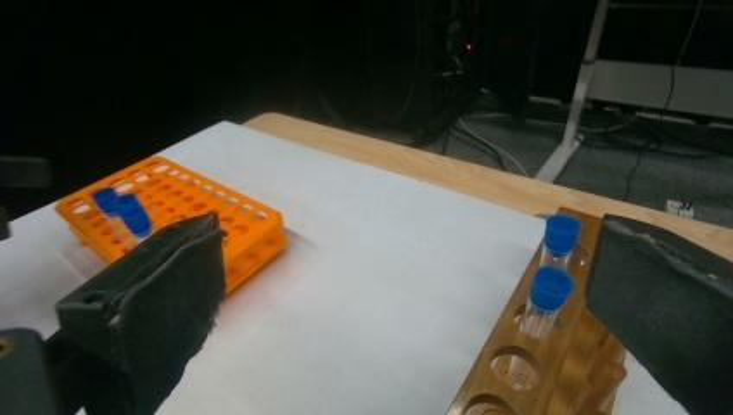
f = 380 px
left or right: which way does the wooden tube rack at (x=571, y=363) go to reach the orange rack at (x=178, y=194)?
(a) right
(b) left

b

Tell me which way the blue cap at (x=554, y=286) should move sideways to be centred in the frame.
(a) left
(b) right

a

In this wrist-camera image, is the orange rack at (x=178, y=194) farther from the camera than the blue cap at (x=554, y=286) or closer to it?
(a) closer
(b) farther

b

As seen in the frame, should the wooden tube rack at (x=571, y=363) be carried up or down to reach the blue cap at (x=554, y=286)?
(a) down
(b) up

b

Is the orange rack at (x=178, y=194) at a smaller or larger distance from the camera than the wooden tube rack at (x=571, y=363)? Select closer or farther.
(a) closer
(b) farther

b

